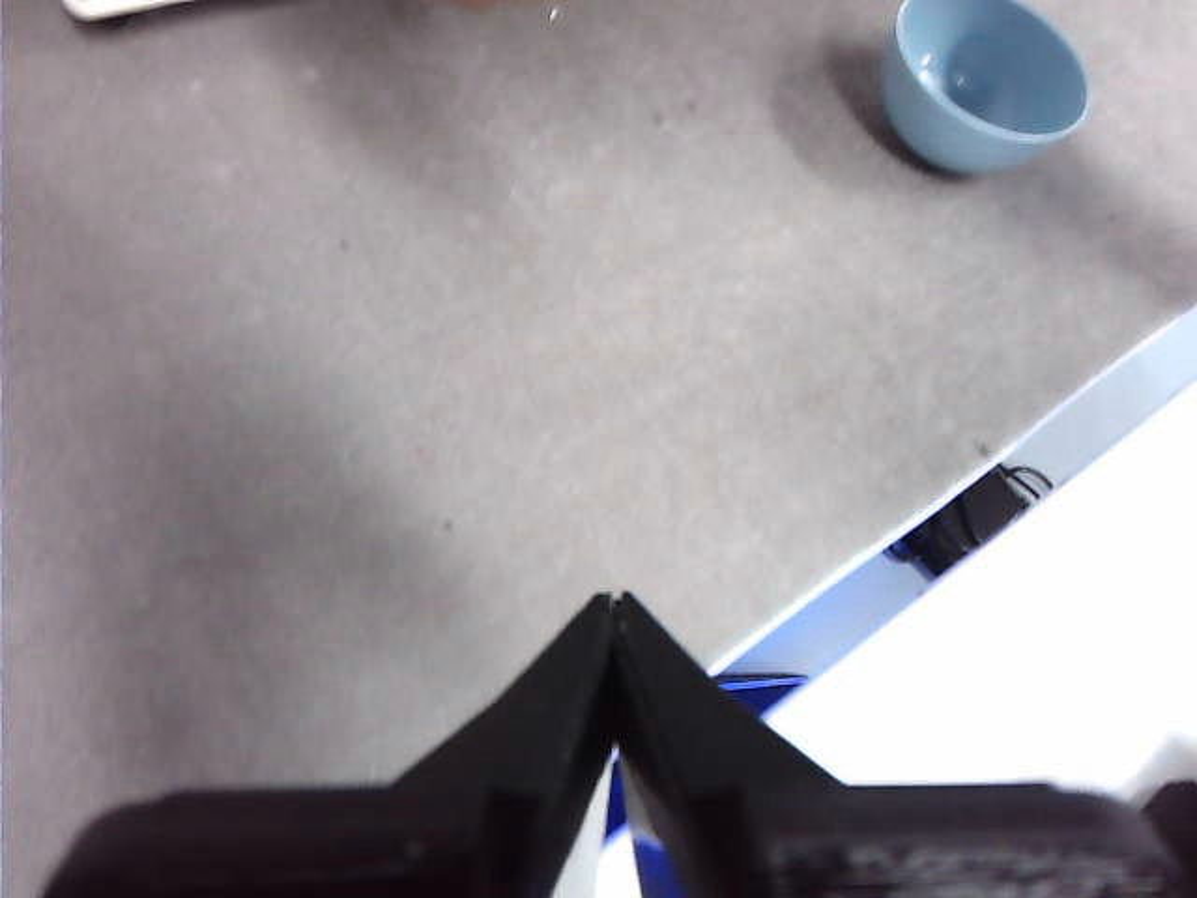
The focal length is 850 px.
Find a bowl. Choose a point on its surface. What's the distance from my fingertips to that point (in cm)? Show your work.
Where the fingertips would meet: at (619, 654), depth ~ 12.3 cm
Bowl: at (986, 85), depth ~ 51.9 cm
Forward = object depth - fingertip depth = 51.9 - 12.3 = 39.6 cm
Right of the fingertips ~ 22.6 cm
Down from the fingertips ~ -25.2 cm
Straight-line distance = sqrt(forward**2 + right**2 + down**2) = sqrt(39.6**2 + 22.6**2 + (-25.2)**2) = 52.1 cm
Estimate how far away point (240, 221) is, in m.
0.394
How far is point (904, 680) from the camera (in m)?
0.377
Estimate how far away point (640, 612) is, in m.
0.122
